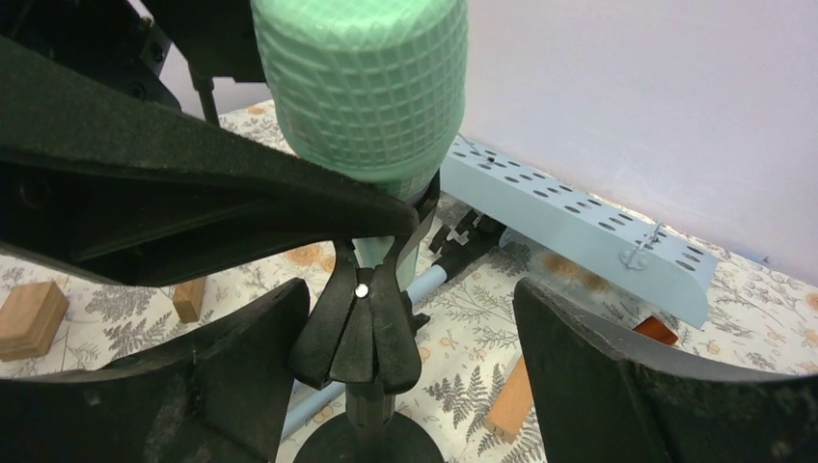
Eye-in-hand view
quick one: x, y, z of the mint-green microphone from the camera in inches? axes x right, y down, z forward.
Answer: (-0.3, -1.1, 2.6)
